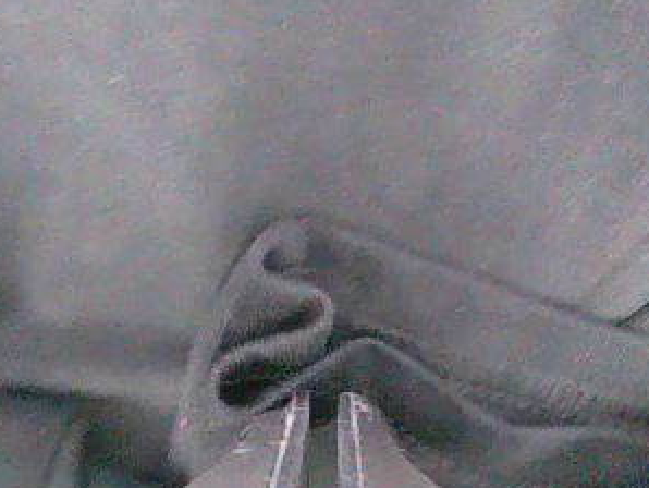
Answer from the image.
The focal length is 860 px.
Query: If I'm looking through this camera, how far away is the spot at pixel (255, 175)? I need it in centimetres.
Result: 13.9 centimetres
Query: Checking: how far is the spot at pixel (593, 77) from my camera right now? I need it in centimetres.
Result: 12.6 centimetres
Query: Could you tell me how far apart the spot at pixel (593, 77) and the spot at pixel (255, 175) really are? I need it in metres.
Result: 0.054 metres
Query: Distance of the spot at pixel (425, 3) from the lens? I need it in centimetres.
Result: 12.6 centimetres
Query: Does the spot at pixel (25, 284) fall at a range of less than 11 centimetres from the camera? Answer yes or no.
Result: No
